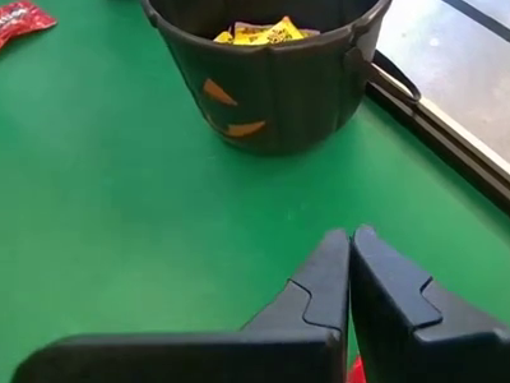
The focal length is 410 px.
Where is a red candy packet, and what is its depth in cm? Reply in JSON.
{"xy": [19, 18], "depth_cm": 47.3}
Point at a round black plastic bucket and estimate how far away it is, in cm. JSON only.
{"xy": [277, 92], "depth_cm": 27.8}
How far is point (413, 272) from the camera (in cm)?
7.7
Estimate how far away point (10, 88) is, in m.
0.422
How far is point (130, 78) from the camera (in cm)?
42.7
